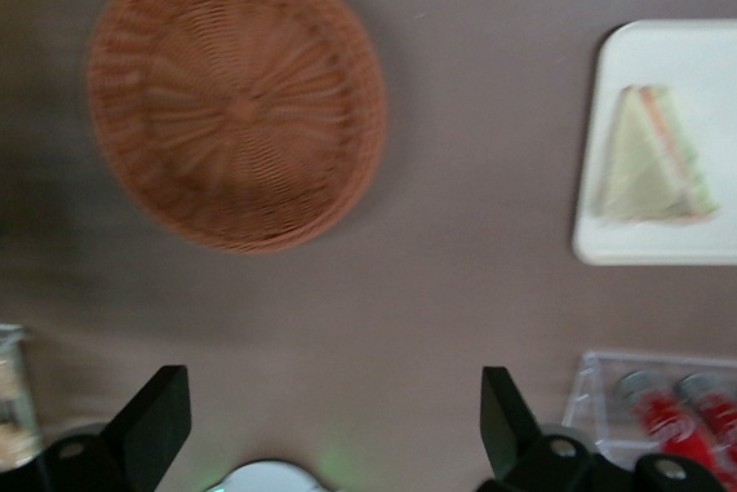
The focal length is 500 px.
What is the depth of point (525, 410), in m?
0.122
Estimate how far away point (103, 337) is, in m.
0.646
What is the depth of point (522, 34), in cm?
50.3
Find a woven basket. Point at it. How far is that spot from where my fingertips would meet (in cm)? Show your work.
Where the fingertips would meet: at (339, 375), depth ≈ 16.3 cm
Woven basket: at (236, 85), depth ≈ 51.5 cm
Forward = object depth - fingertip depth = 51.5 - 16.3 = 35.2 cm
Right of the fingertips ≈ -13.2 cm
Down from the fingertips ≈ -18.5 cm
Total distance = √(forward² + right² + down²) = √(35.2² + (-13.2)² + (-18.5)²) = 41.9 cm
